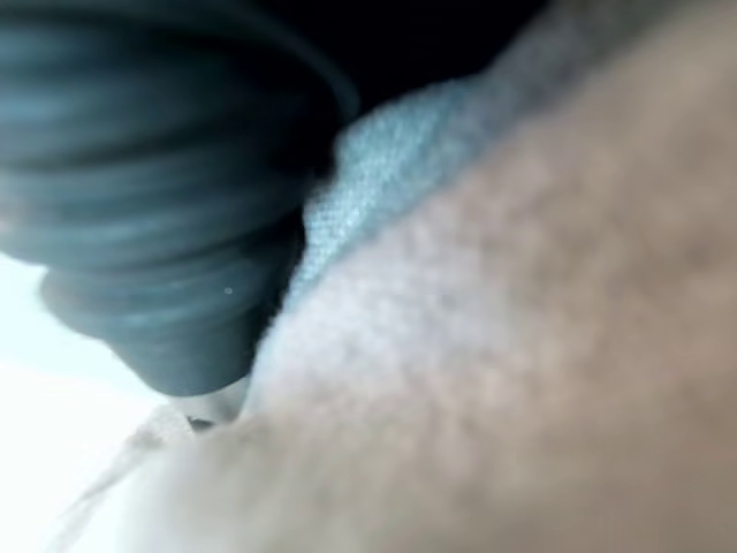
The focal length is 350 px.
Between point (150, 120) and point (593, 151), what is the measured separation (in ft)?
0.268

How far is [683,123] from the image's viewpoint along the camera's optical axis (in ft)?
0.224

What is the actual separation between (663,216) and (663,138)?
0.129ft

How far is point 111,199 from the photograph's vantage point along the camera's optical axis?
0.077 metres

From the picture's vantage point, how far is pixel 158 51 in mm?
63

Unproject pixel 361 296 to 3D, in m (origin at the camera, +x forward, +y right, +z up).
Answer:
(0.079, 0.000, -0.001)

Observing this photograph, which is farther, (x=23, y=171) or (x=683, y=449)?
(x=23, y=171)

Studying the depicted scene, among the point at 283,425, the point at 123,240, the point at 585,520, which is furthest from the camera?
the point at 123,240

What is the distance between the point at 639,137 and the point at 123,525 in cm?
12.9

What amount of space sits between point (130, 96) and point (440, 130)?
0.060 meters

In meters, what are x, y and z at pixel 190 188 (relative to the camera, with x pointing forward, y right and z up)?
(0.077, -0.038, 0.023)

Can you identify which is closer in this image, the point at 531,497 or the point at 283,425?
the point at 531,497

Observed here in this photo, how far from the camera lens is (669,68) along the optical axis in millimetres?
71

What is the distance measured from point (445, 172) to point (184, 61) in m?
0.054

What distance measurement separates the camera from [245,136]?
75 mm

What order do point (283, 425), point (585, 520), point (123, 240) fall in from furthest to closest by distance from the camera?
point (123, 240) → point (283, 425) → point (585, 520)

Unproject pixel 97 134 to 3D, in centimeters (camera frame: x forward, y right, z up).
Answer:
(6.5, -4.9, 2.9)

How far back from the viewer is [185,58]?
6.2 centimetres

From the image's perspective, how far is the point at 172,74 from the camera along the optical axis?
2.42 inches

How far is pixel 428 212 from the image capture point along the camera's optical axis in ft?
0.249

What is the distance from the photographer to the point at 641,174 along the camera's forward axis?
2.59 inches

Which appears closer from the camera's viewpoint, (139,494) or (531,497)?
(531,497)

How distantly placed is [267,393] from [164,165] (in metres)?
0.052
